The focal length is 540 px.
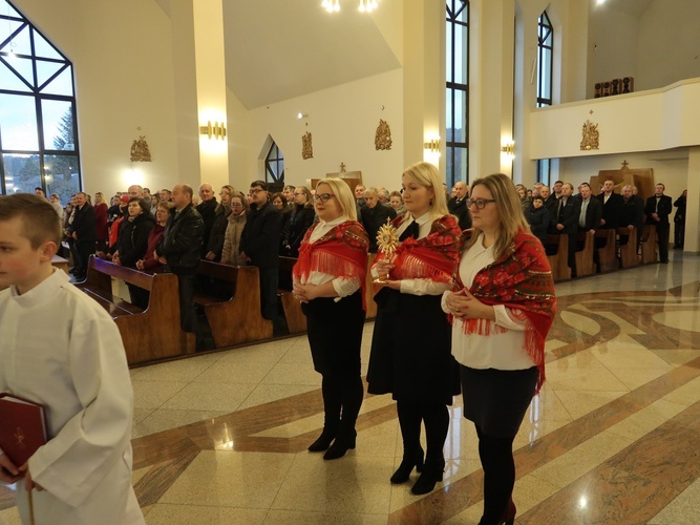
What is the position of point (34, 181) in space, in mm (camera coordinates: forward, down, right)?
(13751, -2024, -7852)

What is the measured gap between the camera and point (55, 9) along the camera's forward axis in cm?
1345

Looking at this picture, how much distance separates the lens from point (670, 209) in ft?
37.0

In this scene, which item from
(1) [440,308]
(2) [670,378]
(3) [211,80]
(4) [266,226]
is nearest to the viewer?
(1) [440,308]

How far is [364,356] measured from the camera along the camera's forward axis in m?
4.76

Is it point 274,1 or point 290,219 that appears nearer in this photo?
point 290,219

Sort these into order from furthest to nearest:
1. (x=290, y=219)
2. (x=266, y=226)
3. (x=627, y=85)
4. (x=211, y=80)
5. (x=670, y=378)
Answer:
(x=627, y=85)
(x=211, y=80)
(x=290, y=219)
(x=266, y=226)
(x=670, y=378)

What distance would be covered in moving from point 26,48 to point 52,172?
299 cm

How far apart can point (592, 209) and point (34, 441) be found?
30.1 feet

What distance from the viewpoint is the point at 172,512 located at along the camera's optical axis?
241 cm

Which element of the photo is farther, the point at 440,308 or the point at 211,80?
the point at 211,80

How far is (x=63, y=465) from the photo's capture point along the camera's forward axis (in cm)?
128

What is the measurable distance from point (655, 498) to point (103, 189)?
14.5 m

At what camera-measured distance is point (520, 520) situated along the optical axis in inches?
89.9

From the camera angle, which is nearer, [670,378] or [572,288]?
[670,378]

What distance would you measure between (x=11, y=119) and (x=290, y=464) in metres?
13.9

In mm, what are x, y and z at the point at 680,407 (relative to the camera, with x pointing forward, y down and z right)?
(3451, 939, 2135)

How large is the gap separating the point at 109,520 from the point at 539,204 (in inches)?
304

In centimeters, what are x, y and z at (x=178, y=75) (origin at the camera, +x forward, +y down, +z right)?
(956, -326, -298)

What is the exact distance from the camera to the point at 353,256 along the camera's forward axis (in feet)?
8.82

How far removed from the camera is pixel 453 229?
237cm

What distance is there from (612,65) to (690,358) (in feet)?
50.5

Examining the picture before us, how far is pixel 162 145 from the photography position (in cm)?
1488
